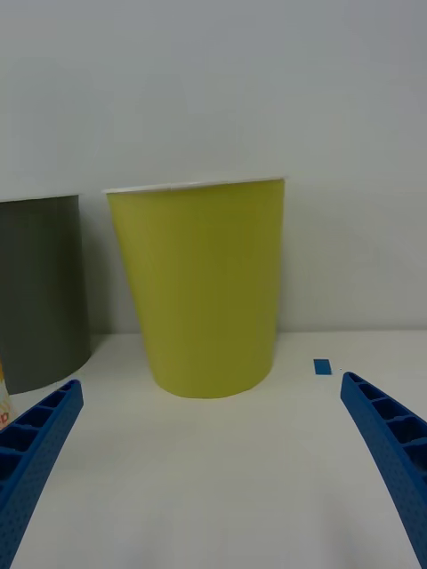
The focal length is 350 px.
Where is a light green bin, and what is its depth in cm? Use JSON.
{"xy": [201, 285], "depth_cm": 34.7}
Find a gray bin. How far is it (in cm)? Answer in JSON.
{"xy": [38, 289], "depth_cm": 41.0}
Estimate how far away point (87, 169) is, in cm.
50.5
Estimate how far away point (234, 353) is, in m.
0.378
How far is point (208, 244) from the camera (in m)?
0.331
